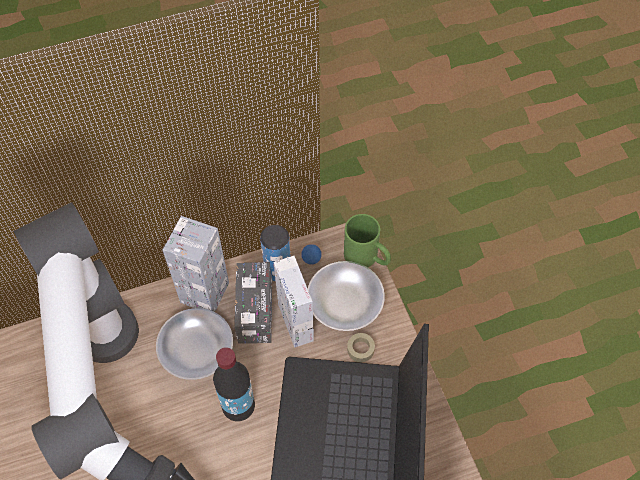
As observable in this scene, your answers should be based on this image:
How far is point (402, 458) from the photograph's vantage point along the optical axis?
1394 millimetres

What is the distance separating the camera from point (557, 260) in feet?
8.179

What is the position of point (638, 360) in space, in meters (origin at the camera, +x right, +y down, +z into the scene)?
(0.878, 0.332, 2.335)

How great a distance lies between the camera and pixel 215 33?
1580 millimetres

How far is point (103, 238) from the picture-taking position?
2.011m

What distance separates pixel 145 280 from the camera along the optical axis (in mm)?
2239

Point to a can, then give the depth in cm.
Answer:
(274, 245), 153.7 cm

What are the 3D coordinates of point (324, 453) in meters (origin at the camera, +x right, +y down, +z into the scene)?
(0.008, 0.370, 1.468)

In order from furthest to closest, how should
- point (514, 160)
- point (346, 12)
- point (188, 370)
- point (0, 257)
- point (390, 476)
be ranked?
point (346, 12), point (514, 160), point (0, 257), point (188, 370), point (390, 476)

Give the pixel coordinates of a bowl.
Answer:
(192,343)

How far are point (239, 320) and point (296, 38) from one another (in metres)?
0.569

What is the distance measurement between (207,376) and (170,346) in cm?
10.3

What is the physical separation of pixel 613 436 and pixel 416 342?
1.070 m

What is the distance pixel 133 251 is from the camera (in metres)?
2.103

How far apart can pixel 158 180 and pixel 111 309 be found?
51.4 centimetres

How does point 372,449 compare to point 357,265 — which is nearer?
point 372,449

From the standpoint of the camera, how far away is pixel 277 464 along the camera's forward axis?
1.459 meters

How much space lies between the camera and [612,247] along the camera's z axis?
2.514 metres
